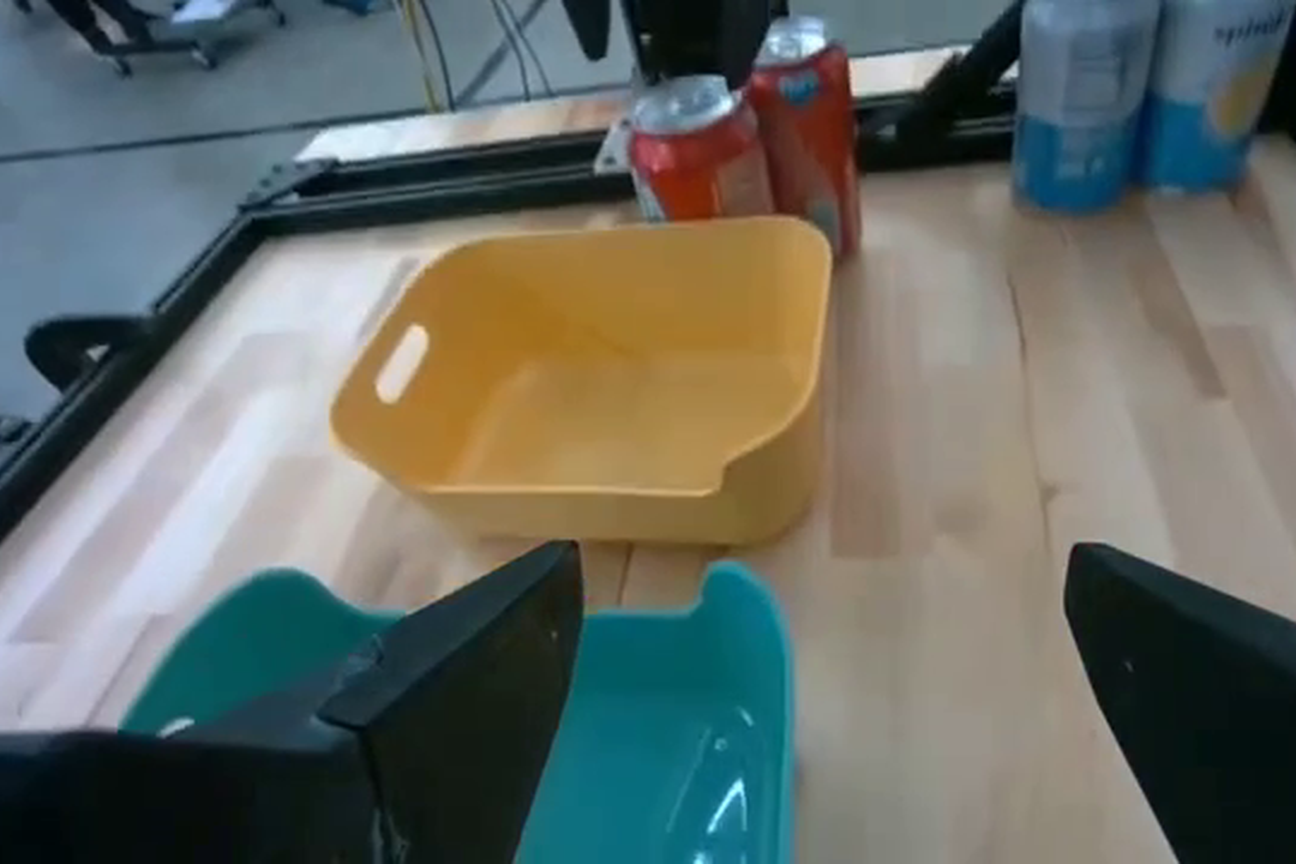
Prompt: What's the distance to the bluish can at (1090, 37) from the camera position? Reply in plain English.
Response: 39.0 centimetres from the camera.

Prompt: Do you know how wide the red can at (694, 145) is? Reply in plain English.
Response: My estimate is 6.3 centimetres.

